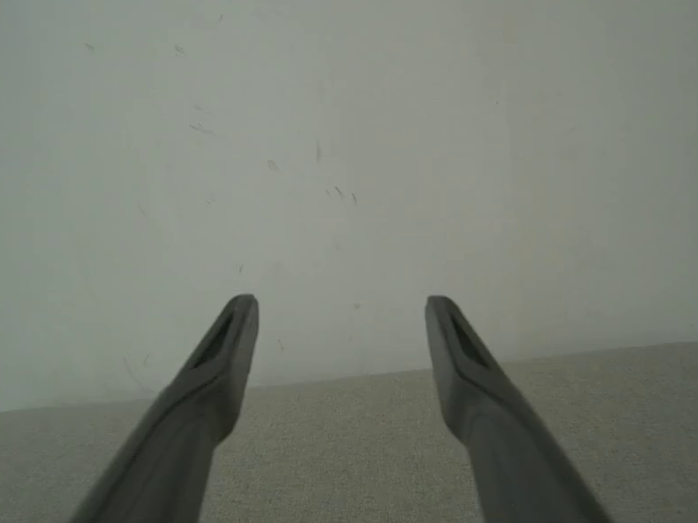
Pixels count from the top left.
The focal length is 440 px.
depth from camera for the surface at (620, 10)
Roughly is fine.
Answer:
454mm
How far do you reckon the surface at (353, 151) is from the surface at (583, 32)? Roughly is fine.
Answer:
282mm
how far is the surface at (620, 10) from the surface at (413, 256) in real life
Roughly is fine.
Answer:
353mm
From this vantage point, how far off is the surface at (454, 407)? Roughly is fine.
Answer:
85mm
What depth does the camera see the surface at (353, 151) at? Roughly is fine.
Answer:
542mm
